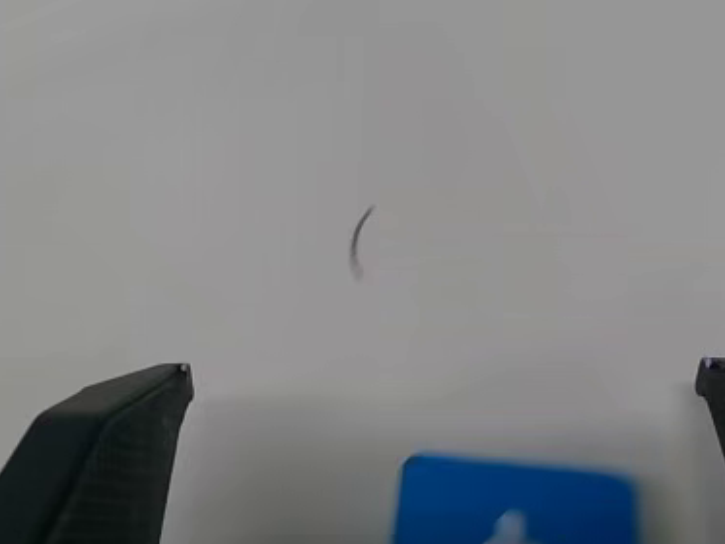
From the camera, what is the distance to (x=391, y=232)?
12.8 cm

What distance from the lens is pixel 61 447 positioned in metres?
0.070

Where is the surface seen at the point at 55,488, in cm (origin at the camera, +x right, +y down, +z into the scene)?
(-2.6, 1.9, 6.4)

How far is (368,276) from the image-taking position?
12.4 cm

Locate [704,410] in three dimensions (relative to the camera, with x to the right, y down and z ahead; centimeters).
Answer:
(4.9, 2.0, 10.8)

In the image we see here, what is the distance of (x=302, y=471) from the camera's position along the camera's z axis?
107 mm

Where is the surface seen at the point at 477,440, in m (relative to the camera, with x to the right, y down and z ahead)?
(0.017, 0.024, 0.110)

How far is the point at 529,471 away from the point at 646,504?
0.75 inches

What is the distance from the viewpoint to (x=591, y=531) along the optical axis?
0.311ft

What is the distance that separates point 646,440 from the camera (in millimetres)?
107

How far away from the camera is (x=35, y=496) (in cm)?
6.3

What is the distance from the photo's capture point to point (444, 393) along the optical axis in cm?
11.3

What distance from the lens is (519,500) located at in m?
0.097
